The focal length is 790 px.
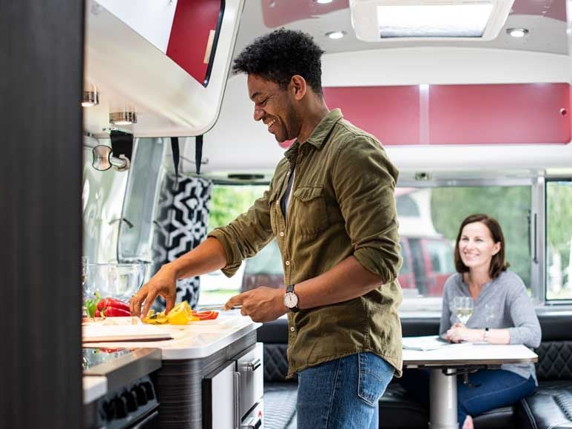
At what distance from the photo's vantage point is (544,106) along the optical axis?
5487 millimetres

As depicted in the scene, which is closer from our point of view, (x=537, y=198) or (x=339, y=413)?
(x=339, y=413)

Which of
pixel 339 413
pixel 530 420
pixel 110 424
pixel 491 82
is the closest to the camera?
pixel 110 424

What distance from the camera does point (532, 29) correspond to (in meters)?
4.96

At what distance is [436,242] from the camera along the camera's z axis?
20.1 feet

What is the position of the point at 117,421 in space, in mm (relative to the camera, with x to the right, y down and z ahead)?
(-374, 460, 1749)

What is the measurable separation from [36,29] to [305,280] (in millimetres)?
1375

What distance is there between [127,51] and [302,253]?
0.83 m

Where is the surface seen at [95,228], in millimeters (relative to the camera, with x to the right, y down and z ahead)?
(-1079, 78, 4483)

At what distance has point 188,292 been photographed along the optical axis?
221 inches

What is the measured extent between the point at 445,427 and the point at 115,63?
2.59 meters

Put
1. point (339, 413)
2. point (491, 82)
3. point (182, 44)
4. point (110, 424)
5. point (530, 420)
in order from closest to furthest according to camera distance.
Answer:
point (110, 424) < point (339, 413) < point (182, 44) < point (530, 420) < point (491, 82)

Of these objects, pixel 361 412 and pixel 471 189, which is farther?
pixel 471 189

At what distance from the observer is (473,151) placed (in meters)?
5.48

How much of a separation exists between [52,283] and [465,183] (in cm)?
520

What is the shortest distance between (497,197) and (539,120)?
30.7 inches

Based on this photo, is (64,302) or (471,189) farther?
(471,189)

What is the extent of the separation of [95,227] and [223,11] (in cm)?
159

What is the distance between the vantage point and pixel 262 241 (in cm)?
289

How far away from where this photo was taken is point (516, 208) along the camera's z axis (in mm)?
6061

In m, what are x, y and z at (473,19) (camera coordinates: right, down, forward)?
(0.76, -0.79, 3.20)

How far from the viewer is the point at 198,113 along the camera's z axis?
3.49m

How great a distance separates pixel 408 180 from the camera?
5958 mm
